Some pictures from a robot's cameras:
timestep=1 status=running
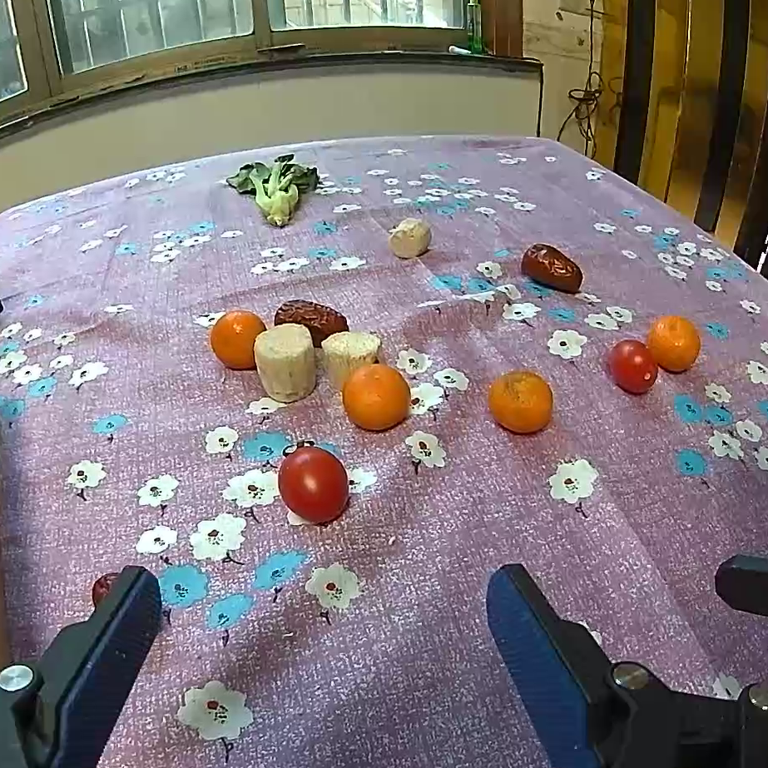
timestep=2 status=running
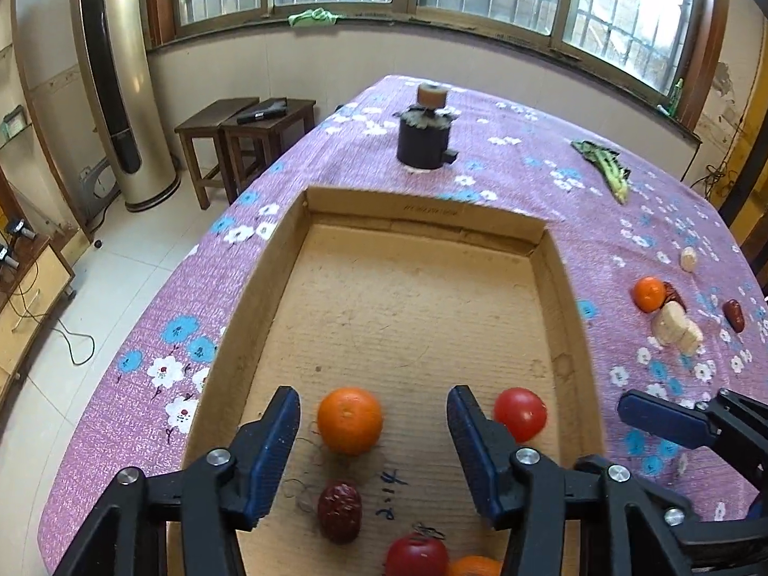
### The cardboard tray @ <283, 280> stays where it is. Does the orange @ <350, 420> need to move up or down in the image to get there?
up

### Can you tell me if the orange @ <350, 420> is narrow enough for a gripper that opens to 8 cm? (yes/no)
yes

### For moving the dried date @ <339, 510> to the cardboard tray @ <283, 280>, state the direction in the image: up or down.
up

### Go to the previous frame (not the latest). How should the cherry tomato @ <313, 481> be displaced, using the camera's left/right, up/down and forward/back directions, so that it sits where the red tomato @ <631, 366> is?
17.9 cm to the right / 5.8 cm up / 4.5 cm forward

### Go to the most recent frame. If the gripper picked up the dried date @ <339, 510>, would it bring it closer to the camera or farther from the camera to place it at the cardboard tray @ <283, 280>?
farther

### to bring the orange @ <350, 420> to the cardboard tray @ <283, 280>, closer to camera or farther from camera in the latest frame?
farther

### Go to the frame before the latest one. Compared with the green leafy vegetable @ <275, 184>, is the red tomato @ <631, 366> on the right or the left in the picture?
right

